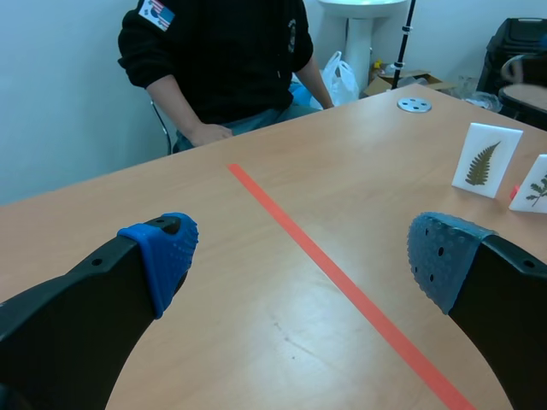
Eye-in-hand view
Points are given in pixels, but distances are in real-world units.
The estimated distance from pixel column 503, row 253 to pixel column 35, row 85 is 0.993 metres.
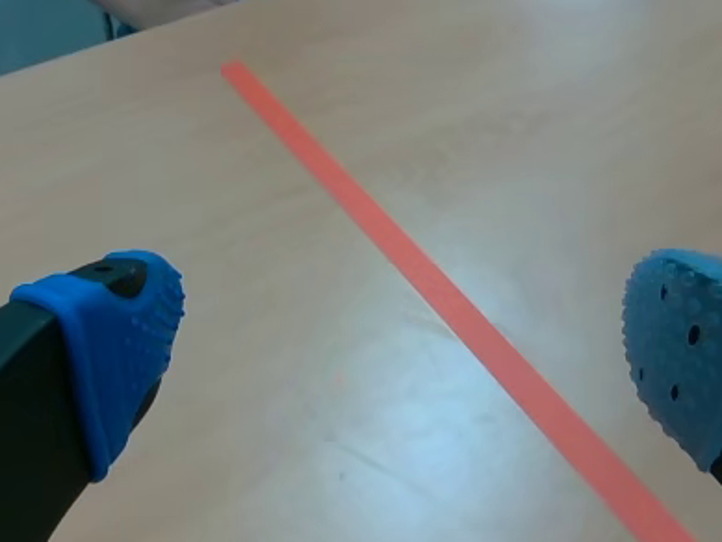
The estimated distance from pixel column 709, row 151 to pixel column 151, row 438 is 0.389 metres.
